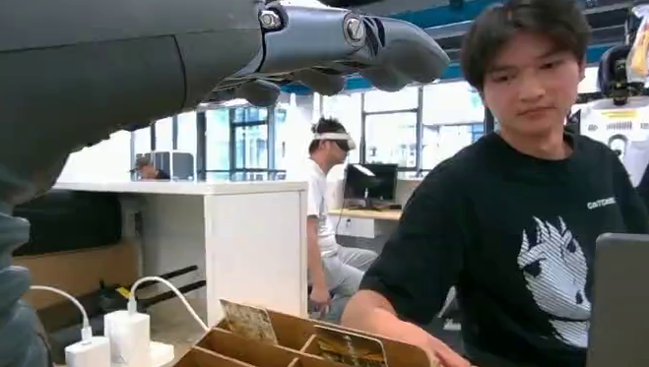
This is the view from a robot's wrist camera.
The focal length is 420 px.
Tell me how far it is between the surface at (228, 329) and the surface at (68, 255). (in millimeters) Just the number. 552
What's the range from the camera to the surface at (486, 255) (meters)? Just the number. 0.73
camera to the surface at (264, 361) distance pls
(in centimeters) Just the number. 33
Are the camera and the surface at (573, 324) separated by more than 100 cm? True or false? false
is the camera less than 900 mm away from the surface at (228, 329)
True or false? true
